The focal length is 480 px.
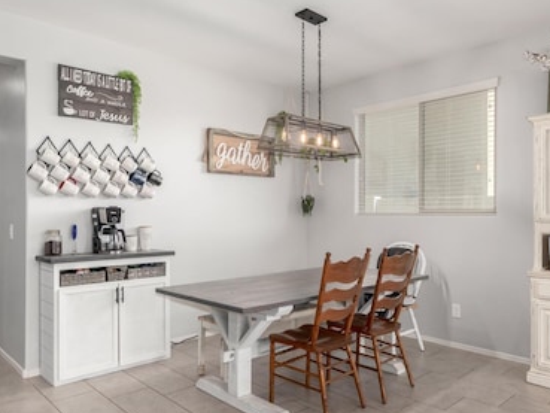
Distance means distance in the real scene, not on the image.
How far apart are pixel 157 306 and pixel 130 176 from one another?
43.6 inches

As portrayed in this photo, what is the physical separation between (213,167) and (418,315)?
2.44 meters

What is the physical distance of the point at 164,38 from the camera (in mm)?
3885

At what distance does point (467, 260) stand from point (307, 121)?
2053 millimetres

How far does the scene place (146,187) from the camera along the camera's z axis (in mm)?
4120

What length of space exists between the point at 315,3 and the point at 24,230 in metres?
2.67

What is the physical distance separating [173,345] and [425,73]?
11.3 feet

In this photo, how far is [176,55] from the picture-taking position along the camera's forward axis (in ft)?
14.2

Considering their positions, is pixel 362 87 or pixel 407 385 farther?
pixel 362 87

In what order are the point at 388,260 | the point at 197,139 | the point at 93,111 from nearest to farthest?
the point at 388,260, the point at 93,111, the point at 197,139

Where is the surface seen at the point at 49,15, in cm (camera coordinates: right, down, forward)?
(-163, -138, 343)

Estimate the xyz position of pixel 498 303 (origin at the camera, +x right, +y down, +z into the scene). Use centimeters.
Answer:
(185, 81, 403)

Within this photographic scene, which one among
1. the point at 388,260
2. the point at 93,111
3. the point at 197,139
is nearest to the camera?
the point at 388,260

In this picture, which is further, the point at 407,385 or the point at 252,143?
the point at 252,143

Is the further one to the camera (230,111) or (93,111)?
(230,111)

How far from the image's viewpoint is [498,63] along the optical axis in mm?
4065

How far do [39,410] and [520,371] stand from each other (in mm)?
3407

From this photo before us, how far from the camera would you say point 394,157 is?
4872 mm

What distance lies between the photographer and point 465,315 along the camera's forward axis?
13.9 ft

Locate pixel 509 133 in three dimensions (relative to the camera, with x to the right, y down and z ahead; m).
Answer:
(1.92, -0.60, 4.01)

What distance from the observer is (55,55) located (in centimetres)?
361

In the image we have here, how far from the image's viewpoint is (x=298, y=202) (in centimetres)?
559

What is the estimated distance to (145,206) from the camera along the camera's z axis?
419 cm
